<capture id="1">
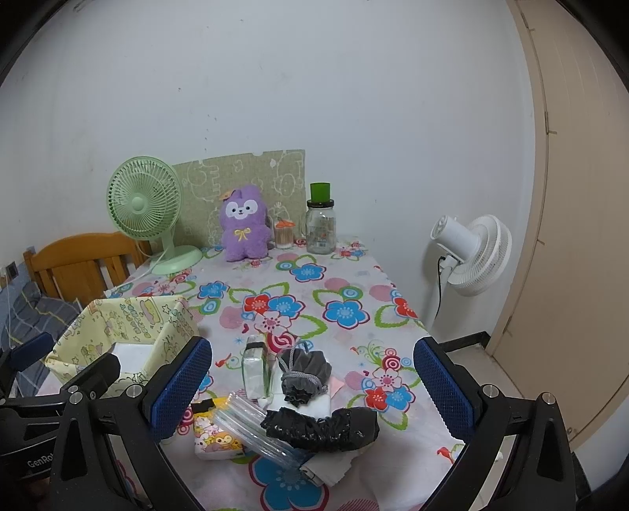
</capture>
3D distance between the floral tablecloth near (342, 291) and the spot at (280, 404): 0.287 m
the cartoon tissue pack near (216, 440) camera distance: 0.186 m
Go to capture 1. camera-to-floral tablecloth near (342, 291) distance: 0.488 m
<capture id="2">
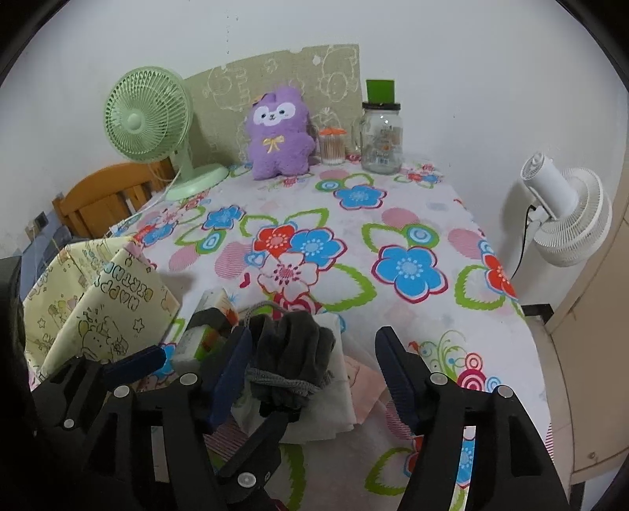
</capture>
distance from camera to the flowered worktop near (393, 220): 0.310 m
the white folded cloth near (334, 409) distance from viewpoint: 0.131 m
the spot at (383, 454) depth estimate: 0.120 m
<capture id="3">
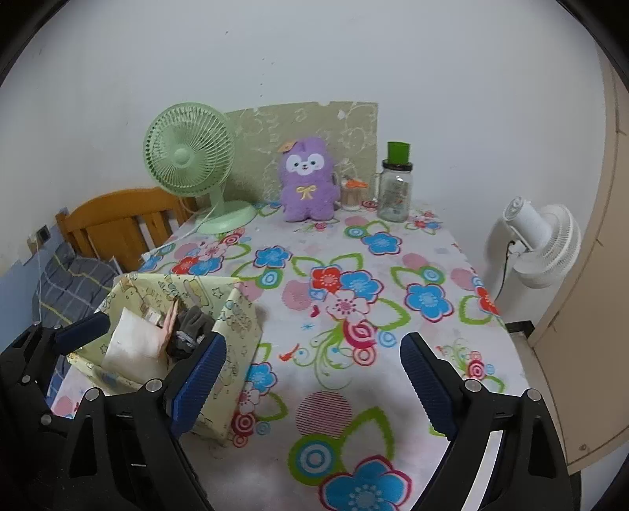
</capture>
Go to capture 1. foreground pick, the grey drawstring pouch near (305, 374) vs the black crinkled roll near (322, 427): the black crinkled roll
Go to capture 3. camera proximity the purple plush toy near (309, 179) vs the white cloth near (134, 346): the white cloth
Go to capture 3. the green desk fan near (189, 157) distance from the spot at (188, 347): 0.377 m
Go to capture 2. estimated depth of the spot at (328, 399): 0.134 m
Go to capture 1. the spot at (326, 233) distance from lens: 0.635 m
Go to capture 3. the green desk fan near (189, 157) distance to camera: 0.404 m
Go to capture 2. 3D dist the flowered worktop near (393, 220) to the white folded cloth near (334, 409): 0.254 m
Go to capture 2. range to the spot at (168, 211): 0.441 m
